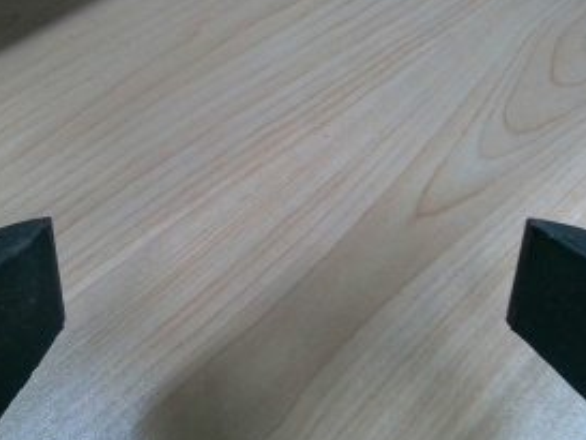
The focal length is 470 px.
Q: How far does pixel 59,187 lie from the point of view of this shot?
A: 0.263 metres or so.
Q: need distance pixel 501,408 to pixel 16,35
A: Around 0.422 metres.
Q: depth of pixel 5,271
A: Roughly 0.070 metres.
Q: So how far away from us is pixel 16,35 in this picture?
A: Maybe 0.361 metres.
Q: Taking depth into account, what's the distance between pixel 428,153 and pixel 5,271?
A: They're about 0.238 metres apart.
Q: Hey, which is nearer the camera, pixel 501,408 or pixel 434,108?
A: Closer: pixel 501,408
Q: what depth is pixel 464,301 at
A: I'd say 0.218 metres.
